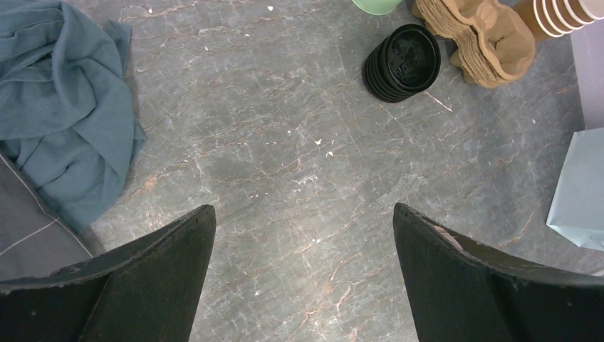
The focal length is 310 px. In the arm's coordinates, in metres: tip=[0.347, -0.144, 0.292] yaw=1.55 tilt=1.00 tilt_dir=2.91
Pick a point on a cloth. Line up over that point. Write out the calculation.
Cloth: at (72, 137)
Going straight down, the gripper lands at: (242, 202)
Gap right in the image ≈ -0.185 m
Gap up in the image ≈ 0.072 m
Image right, in the arm's axes = (cos(yaw), sin(yaw)) = (cos(1.55), sin(1.55)) = (0.021, 1.000)
Image up, in the arm's axes = (-sin(yaw), cos(yaw)) = (-1.000, 0.021)
Move = gap right * image right + gap up * image up = -0.185 * (0.021, 1.000) + 0.072 * (-1.000, 0.021) = (-0.076, -0.183) m
Goal = tip + move = (0.347, -0.144) + (-0.076, -0.183) = (0.271, -0.327) m
Distance to move = sqrt((-0.076)^2 + (-0.183)^2) = 0.198 m
Lined up to begin with (within 0.02 m)? 0.198 >= 0.02, so no
